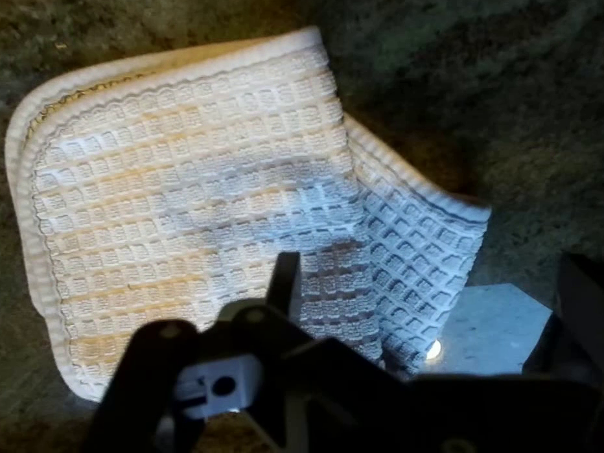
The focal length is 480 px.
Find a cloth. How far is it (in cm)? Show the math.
Location: (196, 207)
Edge pixels: (23, 258), (438, 187)
Span in the image = sqrt((438 - 23)^2 + (258 - 187)^2) = 421 px
Physical span: about 25.1 cm
Distance from the camera = focal length * physical span / span in the image = 480 * 25.1 / 421 = 28.6 cm
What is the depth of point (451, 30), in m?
0.254
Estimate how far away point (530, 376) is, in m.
0.098
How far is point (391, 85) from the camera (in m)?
0.267
